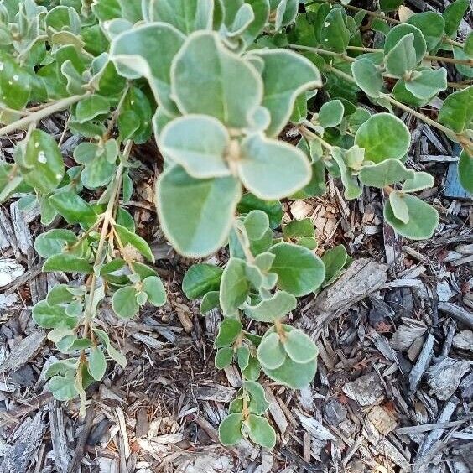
Q1. Could you tell me whether the green leaf near <215, 80> would fit into a gap 2 centimetres wide? (Y/N)
A1. N

Q2. Planning a pinch grasp on the dry bark piece near <446, 376>: how wide is it?
A2. around 2.2 centimetres

Q3. How much distance separates the camera from the green leaf near <215, 80>?
A3. around 35.2 centimetres

